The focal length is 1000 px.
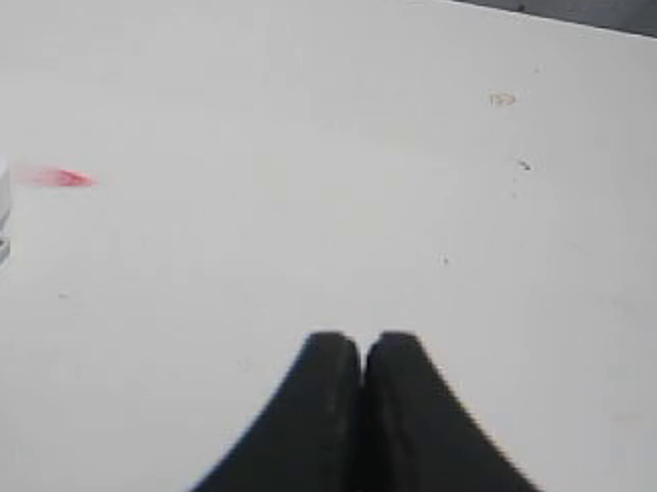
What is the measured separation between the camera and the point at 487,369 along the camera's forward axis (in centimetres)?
38.8

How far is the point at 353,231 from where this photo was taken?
1.461ft

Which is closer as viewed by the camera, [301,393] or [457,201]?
[301,393]

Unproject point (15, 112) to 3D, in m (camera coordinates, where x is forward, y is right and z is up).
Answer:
(0.485, -0.152, 0.065)

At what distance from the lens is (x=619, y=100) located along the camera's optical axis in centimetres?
57.8

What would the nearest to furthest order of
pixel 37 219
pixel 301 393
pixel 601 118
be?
pixel 301 393 → pixel 37 219 → pixel 601 118

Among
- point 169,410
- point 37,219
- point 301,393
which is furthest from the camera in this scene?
point 37,219

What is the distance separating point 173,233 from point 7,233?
0.219 feet

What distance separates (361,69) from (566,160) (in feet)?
0.427

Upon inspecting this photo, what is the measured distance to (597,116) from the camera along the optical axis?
1.834 ft

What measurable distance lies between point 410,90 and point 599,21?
506 mm

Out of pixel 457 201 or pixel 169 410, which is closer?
pixel 169 410

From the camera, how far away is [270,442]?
0.294 feet

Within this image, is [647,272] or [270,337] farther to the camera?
[647,272]

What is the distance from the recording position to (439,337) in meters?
0.398

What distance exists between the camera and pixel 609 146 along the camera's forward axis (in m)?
0.534

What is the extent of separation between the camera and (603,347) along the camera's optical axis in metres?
0.406

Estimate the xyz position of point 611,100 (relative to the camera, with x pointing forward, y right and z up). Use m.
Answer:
(0.577, 0.165, 0.085)

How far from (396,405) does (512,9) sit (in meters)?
0.943

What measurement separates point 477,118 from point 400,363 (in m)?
0.445

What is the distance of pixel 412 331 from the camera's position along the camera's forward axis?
400mm

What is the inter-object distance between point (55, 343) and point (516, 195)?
231mm

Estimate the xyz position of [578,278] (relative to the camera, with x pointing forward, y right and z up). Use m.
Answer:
(0.440, 0.110, -0.014)
